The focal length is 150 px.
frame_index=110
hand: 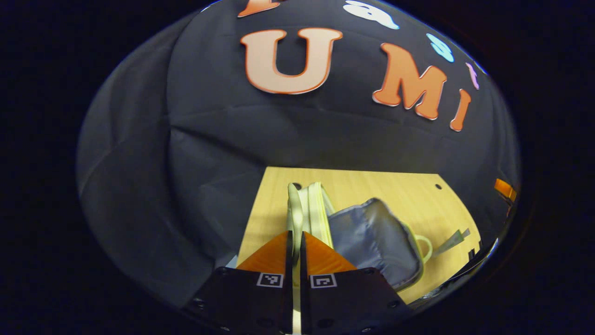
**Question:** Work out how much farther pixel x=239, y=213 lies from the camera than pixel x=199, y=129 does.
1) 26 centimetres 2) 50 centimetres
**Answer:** 1)

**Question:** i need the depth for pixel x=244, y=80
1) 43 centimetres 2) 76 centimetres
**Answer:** 1)

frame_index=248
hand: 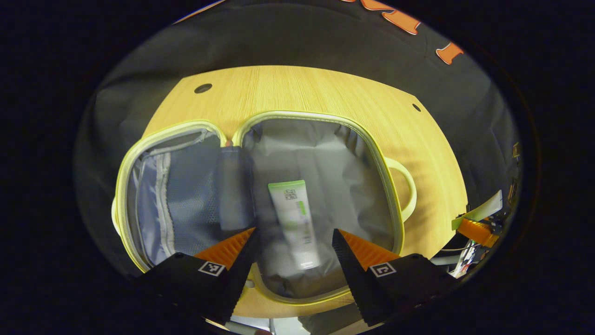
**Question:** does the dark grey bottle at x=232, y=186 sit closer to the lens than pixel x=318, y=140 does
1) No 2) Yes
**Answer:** 2)

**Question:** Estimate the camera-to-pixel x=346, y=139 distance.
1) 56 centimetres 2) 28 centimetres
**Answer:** 2)

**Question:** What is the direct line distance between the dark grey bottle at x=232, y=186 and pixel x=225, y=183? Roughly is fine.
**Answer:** 1 centimetre

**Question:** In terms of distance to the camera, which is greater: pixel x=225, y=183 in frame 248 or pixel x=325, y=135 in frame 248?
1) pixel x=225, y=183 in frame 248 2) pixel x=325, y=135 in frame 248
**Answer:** 2)

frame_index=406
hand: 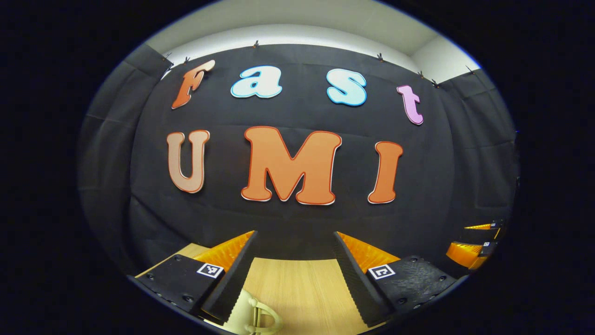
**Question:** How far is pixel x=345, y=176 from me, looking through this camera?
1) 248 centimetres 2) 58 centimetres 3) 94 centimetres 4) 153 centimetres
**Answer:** 2)

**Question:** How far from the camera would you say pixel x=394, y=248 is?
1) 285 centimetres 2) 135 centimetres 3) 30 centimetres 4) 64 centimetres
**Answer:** 4)

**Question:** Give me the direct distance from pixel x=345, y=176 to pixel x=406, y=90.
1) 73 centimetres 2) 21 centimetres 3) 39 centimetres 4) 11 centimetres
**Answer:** 1)

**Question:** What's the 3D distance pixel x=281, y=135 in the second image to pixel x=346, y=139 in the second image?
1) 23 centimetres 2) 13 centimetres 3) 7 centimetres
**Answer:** 2)

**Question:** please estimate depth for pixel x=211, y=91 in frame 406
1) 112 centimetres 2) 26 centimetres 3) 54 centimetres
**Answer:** 3)

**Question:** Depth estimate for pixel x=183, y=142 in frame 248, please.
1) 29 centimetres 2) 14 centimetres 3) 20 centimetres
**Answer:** 3)

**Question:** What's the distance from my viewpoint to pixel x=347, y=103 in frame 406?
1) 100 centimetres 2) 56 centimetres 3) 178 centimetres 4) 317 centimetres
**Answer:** 2)

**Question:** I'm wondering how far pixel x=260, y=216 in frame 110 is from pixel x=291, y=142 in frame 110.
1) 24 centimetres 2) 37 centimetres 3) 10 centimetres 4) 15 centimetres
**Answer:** 2)

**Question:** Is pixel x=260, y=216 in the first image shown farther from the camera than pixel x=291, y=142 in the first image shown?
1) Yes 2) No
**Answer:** 2)

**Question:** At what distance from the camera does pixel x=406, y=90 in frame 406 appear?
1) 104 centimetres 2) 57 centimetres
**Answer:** 2)

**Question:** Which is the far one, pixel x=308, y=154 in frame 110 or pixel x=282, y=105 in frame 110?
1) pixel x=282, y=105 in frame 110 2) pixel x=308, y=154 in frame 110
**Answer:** 2)

